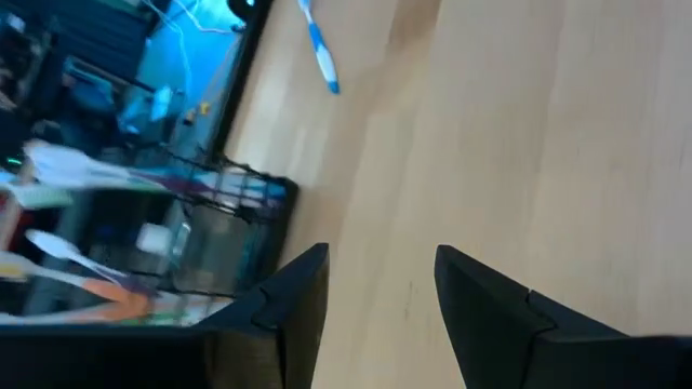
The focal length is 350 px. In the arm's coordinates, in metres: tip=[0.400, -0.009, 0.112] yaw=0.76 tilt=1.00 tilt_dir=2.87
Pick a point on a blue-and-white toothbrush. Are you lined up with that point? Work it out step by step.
Blue-and-white toothbrush: at (325, 63)
Going straight down, the gripper lands at: (502, 306)
Error right in the picture: about -0.122 m
Error up in the picture: about 0.252 m
Picture right, in the arm's axes = (cos(yaw), sin(yaw)) = (cos(0.76), sin(0.76)) = (0.725, 0.689)
Picture up, in the arm's axes = (-sin(yaw), cos(yaw)) = (-0.689, 0.725)
Move = error right * picture right + error up * picture up = -0.122 * (0.725, 0.689) + 0.252 * (-0.689, 0.725) = (-0.262, 0.099) m
Target = tip + move = (0.400, -0.009) + (-0.262, 0.099) = (0.138, 0.090) m
Distance to move = sqrt((-0.262)^2 + 0.099^2) = 0.280 m
Lined up (within 0.02 m)? 0.280 >= 0.02, so no
